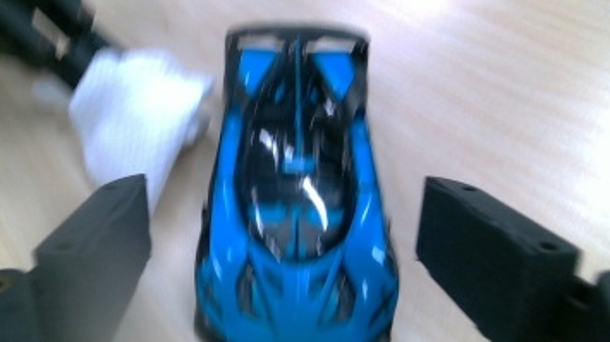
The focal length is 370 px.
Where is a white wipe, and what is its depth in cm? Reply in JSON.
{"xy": [138, 97], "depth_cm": 15.1}
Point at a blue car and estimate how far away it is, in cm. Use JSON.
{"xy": [298, 286], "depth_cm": 11.8}
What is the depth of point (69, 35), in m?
0.17
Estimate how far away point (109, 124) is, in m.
0.15
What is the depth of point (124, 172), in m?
0.14
